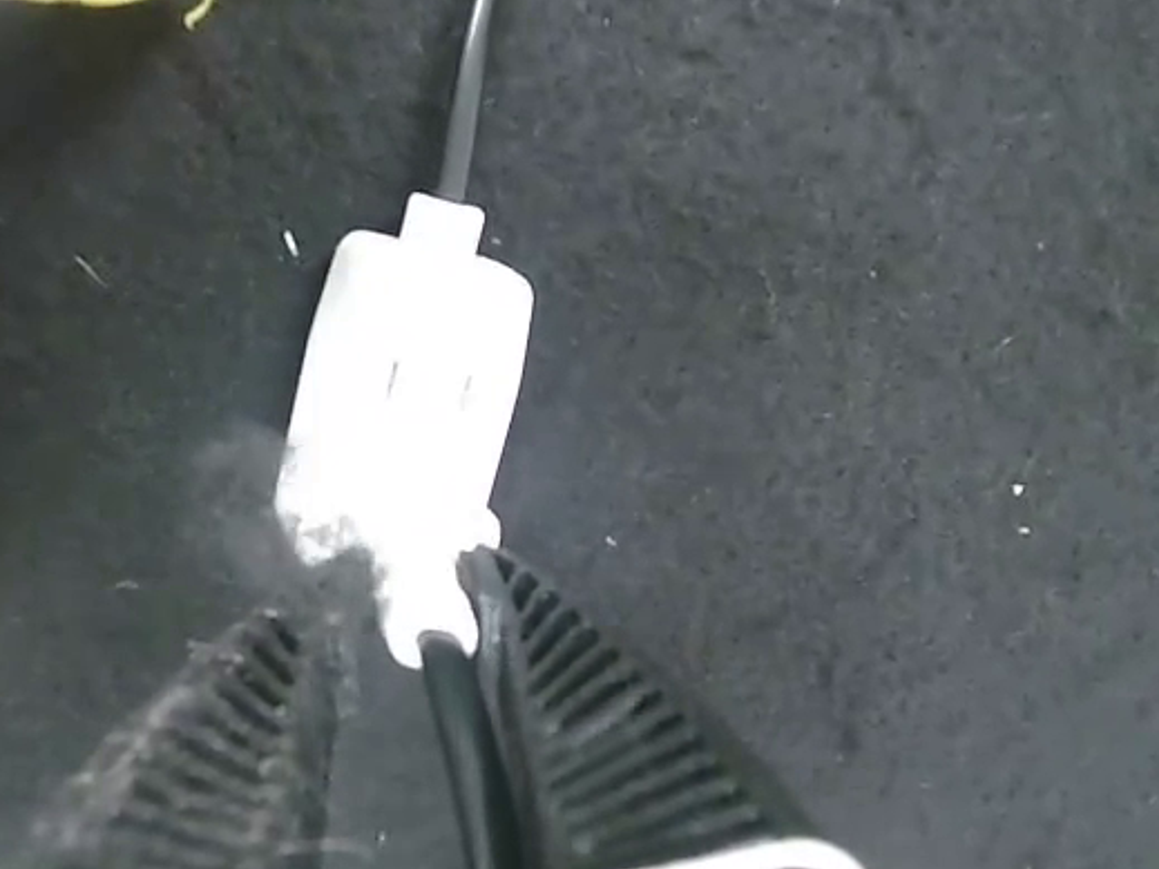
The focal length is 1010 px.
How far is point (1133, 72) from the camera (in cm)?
15.8
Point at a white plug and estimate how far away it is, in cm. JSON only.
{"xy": [414, 358], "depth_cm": 14.5}
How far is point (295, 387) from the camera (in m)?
0.155
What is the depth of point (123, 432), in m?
0.153
